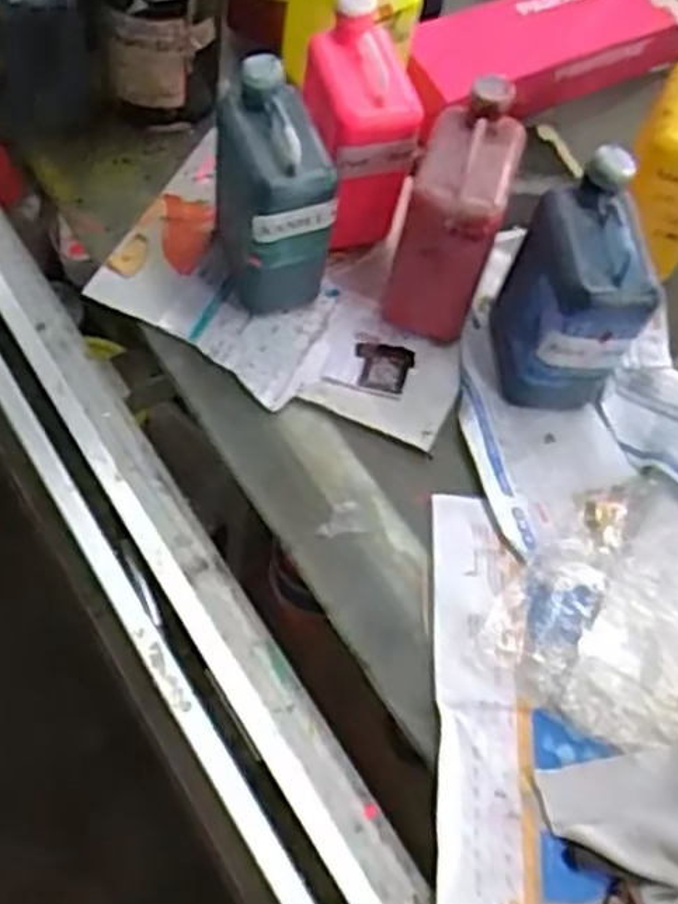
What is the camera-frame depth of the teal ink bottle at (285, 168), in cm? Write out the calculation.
Edges: (275, 56), (275, 313)
Physical span parallel to the image plane ~ 19.4 cm
Apparent span = 313 - 56 = 257 px
Focal length ~ 970 px
Distance = focal length * physical span / apparent span = 970 * 19.4 / 257 = 73.2 cm
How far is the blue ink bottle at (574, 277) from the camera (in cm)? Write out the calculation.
Edges: (628, 151), (514, 404)
Physical span parallel to the image plane ~ 20.0 cm
Apparent span = sqrt((628 - 514)**2 + (404 - 151)**2) = 277 px
Distance = focal length * physical span / apparent span = 970 * 20.0 / 277 = 70.0 cm
